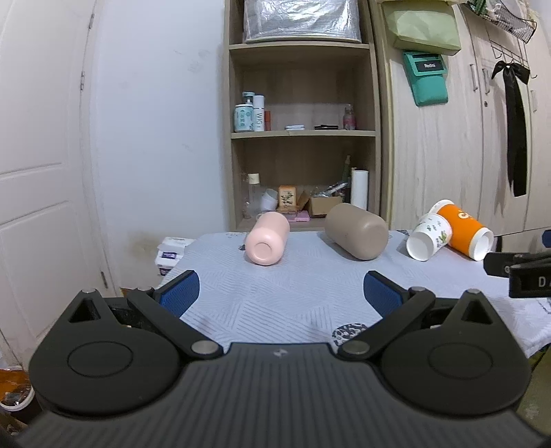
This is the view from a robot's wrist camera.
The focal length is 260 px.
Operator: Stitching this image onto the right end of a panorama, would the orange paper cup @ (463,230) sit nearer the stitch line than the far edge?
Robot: No.
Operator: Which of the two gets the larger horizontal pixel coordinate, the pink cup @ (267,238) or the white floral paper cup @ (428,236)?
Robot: The white floral paper cup.
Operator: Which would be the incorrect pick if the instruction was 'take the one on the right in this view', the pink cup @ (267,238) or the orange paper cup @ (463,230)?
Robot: The pink cup.
